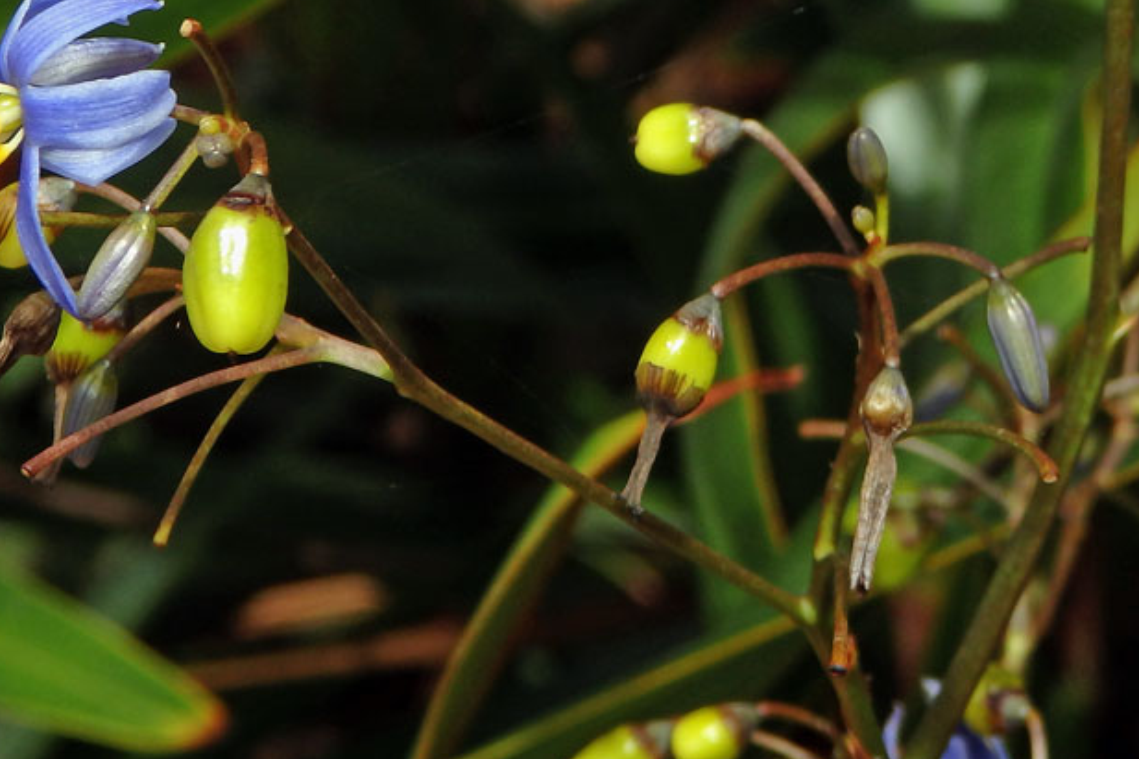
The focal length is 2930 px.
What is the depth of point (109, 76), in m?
0.15
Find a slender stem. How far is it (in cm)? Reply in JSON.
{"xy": [530, 449], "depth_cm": 16.2}
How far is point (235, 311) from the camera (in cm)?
14.8
